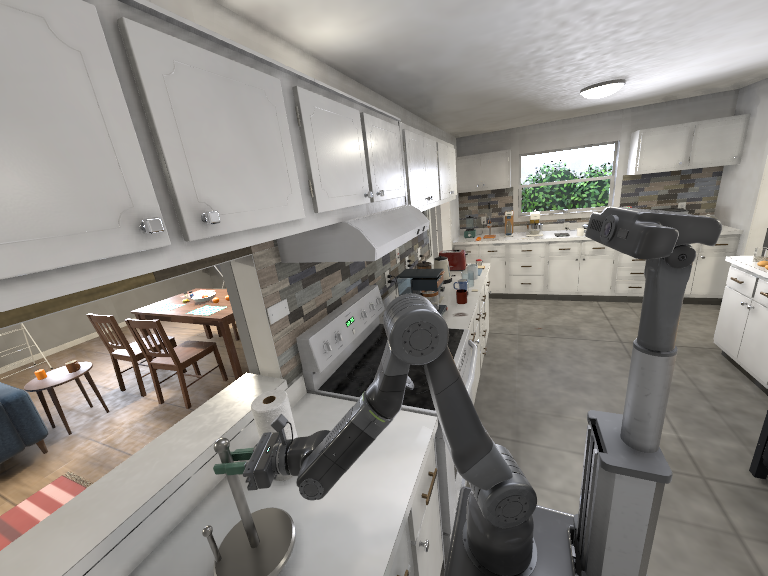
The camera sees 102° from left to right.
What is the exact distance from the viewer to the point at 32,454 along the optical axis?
8.497ft

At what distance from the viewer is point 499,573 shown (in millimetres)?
668

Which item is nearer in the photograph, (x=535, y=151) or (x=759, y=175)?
(x=759, y=175)

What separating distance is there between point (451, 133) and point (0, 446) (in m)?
5.39

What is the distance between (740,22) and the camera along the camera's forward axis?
65.14 inches

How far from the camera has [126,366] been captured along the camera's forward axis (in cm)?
395.8

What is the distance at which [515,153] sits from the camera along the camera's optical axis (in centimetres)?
449.7

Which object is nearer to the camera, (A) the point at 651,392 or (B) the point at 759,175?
(A) the point at 651,392

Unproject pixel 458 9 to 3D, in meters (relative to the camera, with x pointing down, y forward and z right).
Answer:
(-1.087, 1.210, 0.291)

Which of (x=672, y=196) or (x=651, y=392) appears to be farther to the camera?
(x=672, y=196)

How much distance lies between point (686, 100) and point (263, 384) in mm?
5398

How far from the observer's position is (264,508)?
85.4 centimetres

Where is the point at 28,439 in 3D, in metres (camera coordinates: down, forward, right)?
(1.198, 2.451, -2.812)

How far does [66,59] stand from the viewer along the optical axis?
435 millimetres

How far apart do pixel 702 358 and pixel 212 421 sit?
3.89 metres

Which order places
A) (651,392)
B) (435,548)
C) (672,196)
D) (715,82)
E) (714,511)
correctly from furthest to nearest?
(672,196), (715,82), (714,511), (435,548), (651,392)

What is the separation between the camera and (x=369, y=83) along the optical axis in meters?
1.92

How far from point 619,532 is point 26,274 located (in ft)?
3.27

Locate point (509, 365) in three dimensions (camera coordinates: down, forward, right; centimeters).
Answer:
(75.9, 303.6, 123.0)

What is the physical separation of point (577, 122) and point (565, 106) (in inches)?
40.67

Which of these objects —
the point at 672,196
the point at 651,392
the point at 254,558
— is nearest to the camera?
the point at 651,392

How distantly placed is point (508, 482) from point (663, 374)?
1.135ft

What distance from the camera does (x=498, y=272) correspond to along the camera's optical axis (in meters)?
4.52
